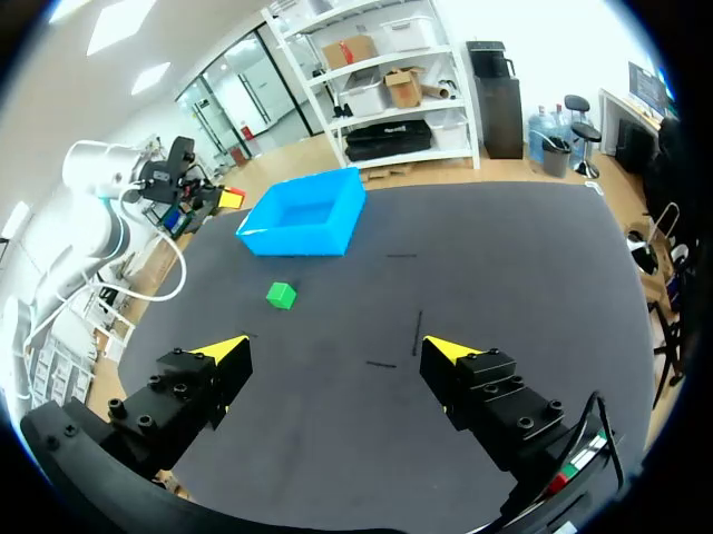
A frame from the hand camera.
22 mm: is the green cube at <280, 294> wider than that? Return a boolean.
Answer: true
